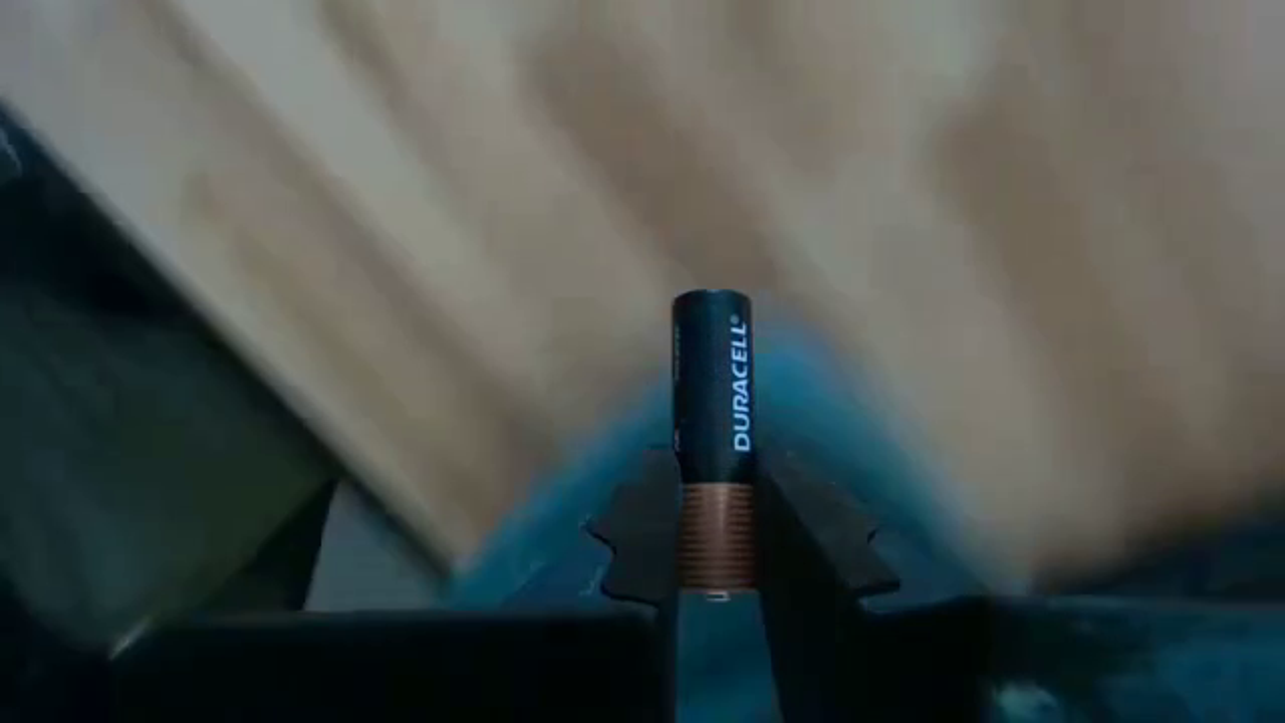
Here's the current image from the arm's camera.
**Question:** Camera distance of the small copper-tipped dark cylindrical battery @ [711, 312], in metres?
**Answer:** 0.110 metres

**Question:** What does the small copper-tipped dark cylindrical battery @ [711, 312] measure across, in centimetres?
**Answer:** 1.3 centimetres

